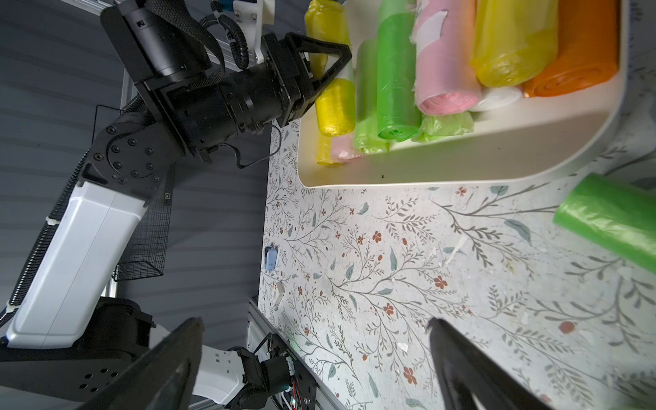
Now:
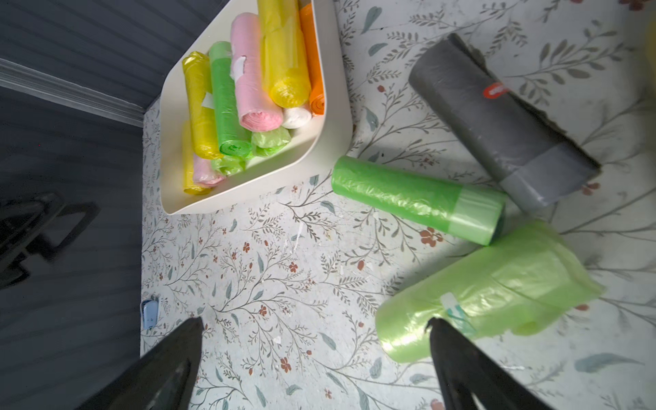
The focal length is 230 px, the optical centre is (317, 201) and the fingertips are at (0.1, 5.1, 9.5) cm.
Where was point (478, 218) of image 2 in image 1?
out of view
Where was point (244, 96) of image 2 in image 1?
[435, 69]
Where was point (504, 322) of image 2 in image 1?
out of view
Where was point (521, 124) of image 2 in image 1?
out of view
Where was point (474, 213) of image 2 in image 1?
out of view
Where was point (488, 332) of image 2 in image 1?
out of view
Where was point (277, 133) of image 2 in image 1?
[457, 118]
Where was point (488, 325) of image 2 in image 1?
out of view
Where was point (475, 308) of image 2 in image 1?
out of view
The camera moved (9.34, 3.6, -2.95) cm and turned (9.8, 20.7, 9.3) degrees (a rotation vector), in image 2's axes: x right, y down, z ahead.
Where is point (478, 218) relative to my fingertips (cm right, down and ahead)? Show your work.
Match in image 1: out of view, so can't triangulate
Estimated depth ≈ 17.3 cm
Right of the camera = (x - centre x) · depth / focal length = (478 - 317) · 17.3 / 230 = 12.1 cm
Down from the camera = (y - centre y) · depth / focal length = (218 - 201) · 17.3 / 230 = 1.3 cm
Offset = (right, down, depth) - fingertips = (12.1, 1.3, 17.3) - (0.1, 5.1, 9.5) = (12.0, -3.8, 7.8) cm
If I closed now, would that point be between the fingertips? no
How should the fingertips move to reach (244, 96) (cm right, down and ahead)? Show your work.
Match in image 1: (435, 69)
Lens distortion: small
With the camera's turn undone = (435, 69) rotated by (-9.8, -20.7, -9.3) degrees = (323, 118)
Shift in x = 323 - 244 = 79 px
Pixels from centre = 323 - 317 = 6 px
Depth = (focal length · move right - pixels from centre · move ahead) / shift = (230 · 9.34 - 6 · (-2.95)) / 79 = (2148.2 - (-17.7)) / 79 = 2165.9 / 79 = 27.4 cm
Right of the camera ≈ -8.7 cm
Down from the camera ≈ -11.7 cm
Offset = (right, down, depth) - fingertips = (-8.7, -11.7, 27.4) - (0.1, 5.1, 9.5) = (-8.8, -16.8, 17.9) cm
If I closed now, would that point be between the fingertips? no
